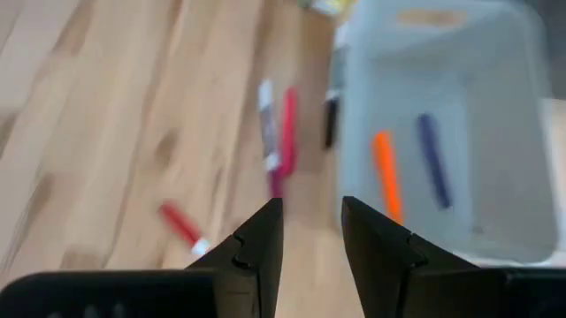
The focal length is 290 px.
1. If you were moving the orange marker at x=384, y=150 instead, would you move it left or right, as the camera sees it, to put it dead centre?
left
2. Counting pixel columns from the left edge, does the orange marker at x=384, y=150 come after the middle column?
yes
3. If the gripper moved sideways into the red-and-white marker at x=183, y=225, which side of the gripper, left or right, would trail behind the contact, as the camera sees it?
right
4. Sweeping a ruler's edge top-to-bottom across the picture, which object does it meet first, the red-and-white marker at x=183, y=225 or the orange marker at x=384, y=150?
the orange marker
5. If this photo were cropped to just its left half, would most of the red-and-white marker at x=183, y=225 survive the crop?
yes
